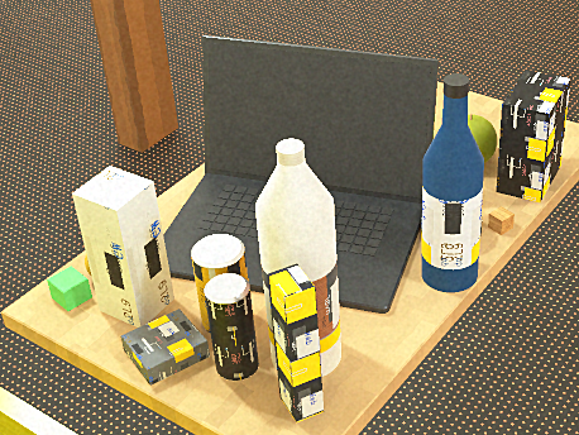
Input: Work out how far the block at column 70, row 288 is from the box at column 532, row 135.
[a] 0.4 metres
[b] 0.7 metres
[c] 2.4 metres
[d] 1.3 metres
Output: [b] 0.7 metres
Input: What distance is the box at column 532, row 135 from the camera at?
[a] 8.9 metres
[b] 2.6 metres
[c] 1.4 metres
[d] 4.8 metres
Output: [c] 1.4 metres
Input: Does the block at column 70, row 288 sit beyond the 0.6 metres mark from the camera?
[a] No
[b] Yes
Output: [b] Yes
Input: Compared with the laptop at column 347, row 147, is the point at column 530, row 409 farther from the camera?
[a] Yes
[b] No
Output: [a] Yes
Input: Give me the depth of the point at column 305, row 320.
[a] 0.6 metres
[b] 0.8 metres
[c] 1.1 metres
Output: [c] 1.1 metres
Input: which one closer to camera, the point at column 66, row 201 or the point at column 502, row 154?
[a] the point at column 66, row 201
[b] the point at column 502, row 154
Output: [b] the point at column 502, row 154
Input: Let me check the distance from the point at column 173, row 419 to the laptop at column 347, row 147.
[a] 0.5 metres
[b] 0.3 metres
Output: [a] 0.5 metres
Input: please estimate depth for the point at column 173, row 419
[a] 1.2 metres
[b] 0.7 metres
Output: [a] 1.2 metres
